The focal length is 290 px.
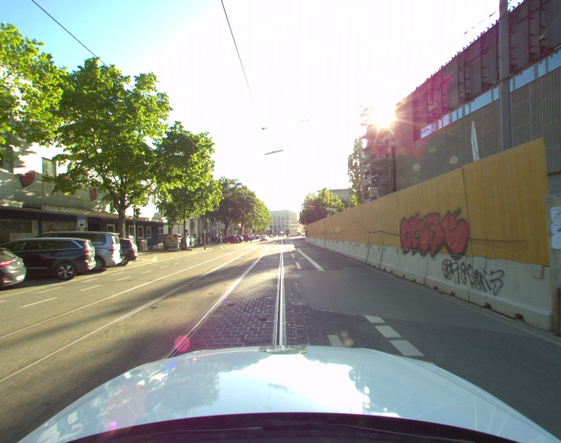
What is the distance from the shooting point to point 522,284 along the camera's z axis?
5160mm

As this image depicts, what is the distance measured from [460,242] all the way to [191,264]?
42.0 feet

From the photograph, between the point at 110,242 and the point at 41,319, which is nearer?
the point at 41,319

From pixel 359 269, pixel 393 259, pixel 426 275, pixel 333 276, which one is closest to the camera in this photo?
pixel 426 275

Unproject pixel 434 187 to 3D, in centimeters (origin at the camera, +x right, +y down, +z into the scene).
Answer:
(413, -88, 797)

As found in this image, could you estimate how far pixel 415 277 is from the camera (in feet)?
29.9

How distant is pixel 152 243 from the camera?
33.4 m

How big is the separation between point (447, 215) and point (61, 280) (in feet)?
45.0

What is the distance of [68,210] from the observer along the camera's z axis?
1864 cm

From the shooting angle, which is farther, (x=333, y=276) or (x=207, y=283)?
(x=333, y=276)

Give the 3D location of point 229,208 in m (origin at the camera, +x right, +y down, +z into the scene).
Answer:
(-8.56, -2.07, 49.68)

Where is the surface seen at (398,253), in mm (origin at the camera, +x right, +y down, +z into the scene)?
(4328, 1180, 10754)

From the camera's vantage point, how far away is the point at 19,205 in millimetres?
15185

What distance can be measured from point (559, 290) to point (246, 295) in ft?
19.4

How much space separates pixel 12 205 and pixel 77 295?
10.6m

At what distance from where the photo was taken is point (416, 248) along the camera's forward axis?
371 inches

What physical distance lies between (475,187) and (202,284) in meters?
7.66

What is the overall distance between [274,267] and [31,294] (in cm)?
855

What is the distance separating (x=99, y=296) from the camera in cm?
789

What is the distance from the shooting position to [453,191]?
7077 millimetres

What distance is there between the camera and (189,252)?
29606 millimetres

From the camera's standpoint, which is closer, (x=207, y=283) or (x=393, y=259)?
(x=207, y=283)

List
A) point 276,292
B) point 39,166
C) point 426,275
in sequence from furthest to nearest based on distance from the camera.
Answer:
point 39,166
point 426,275
point 276,292
